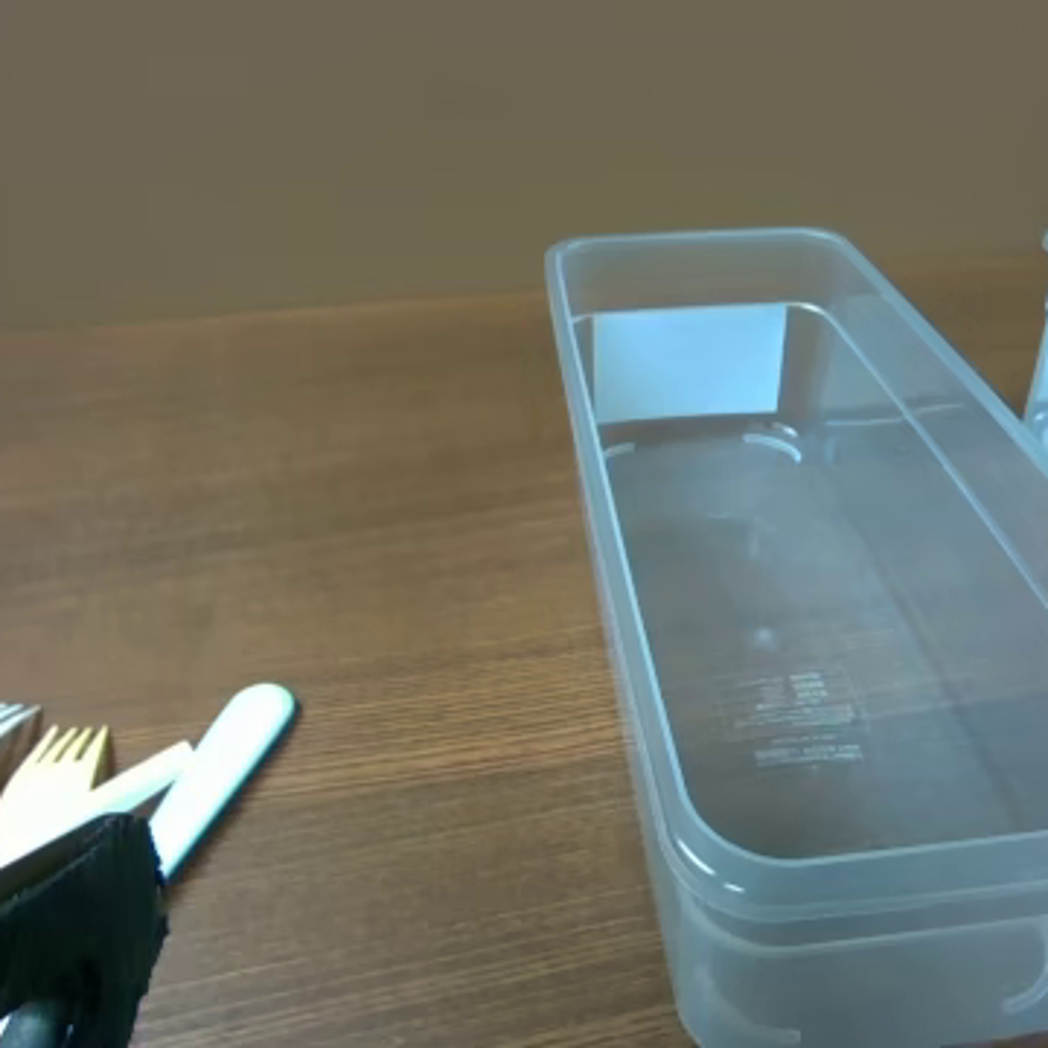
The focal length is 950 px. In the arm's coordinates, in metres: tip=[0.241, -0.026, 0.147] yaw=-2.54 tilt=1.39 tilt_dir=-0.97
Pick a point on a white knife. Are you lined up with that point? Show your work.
White knife: pixel (123, 787)
Where the gripper would land if lowered straight down: below the image
Error right in the image ≈ -0.151 m
Error up in the image ≈ 0.129 m
Image right, in the arm's axes = (cos(yaw), sin(yaw)) = (cos(-2.54), sin(-2.54)) = (-0.824, -0.566)
Image up, in the arm's axes = (-sin(yaw), cos(yaw)) = (0.566, -0.824)
Move = error right · image right + error up · image up = -0.151 · (-0.824, -0.566) + 0.129 · (0.566, -0.824) = (0.197, -0.021) m
Goal = tip + move = (0.241, -0.026) + (0.197, -0.021) = (0.438, -0.047) m
Length of the move = √(0.197² + (-0.021)²) = 0.198 m
Lined up (within 0.02 m)? 0.198 ≥ 0.02, so no
